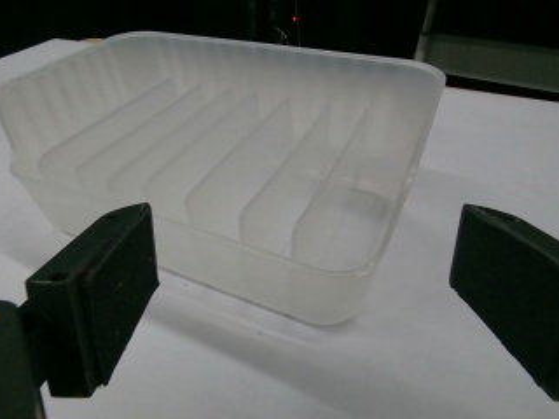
Input: Let me know the depth of the spot at pixel (x=371, y=350).
1) 12 inches
2) 21 inches
3) 4 inches
4) 7 inches
Output: 4)
Input: Let me know the depth of the spot at pixel (x=128, y=377).
1) 7 inches
2) 4 inches
Output: 1)
Input: Let me know the depth of the spot at pixel (x=53, y=248).
1) 9 inches
2) 21 inches
Output: 1)
Input: Let me know the depth of the spot at pixel (x=334, y=60).
1) 6 inches
2) 9 inches
Output: 2)
Input: Let me know the depth of the spot at pixel (x=329, y=339).
1) 14 inches
2) 8 inches
3) 48 inches
4) 26 inches
Output: 2)
